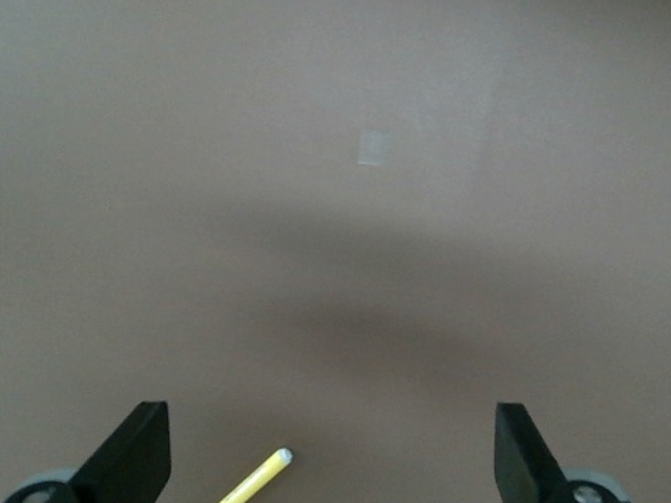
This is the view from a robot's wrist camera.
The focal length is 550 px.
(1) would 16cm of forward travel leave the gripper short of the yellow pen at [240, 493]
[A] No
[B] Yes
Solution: [B] Yes
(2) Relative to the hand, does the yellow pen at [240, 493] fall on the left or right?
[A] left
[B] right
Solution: [A] left
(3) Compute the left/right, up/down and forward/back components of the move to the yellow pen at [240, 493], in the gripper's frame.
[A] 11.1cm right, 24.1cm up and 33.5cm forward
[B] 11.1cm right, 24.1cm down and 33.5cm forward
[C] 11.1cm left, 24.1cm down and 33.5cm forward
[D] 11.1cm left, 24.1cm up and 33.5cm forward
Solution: [C] 11.1cm left, 24.1cm down and 33.5cm forward
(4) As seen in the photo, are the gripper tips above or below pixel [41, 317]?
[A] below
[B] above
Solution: [A] below
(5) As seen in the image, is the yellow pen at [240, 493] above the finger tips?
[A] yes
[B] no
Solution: [B] no
